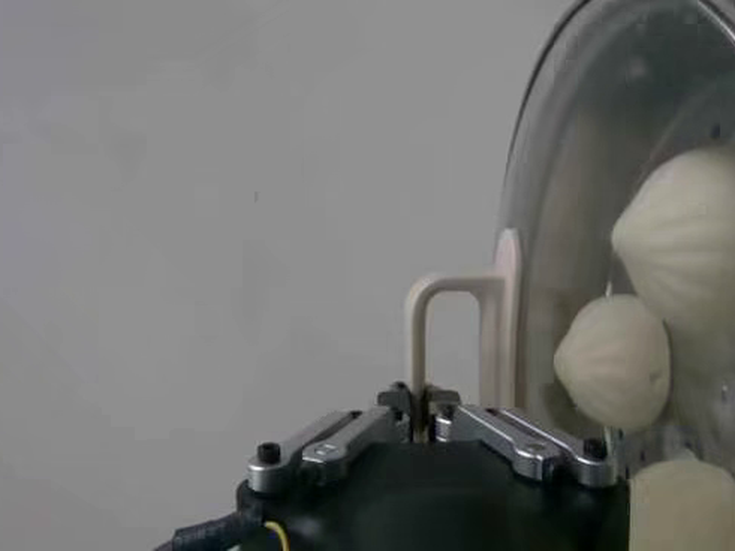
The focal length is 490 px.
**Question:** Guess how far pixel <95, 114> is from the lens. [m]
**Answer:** 0.563

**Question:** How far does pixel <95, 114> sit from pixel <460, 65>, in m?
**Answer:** 0.411

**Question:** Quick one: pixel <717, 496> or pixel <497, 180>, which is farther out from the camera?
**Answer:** pixel <497, 180>

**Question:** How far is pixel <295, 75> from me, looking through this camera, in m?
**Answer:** 0.547

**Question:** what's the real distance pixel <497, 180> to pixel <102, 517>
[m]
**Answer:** 0.586

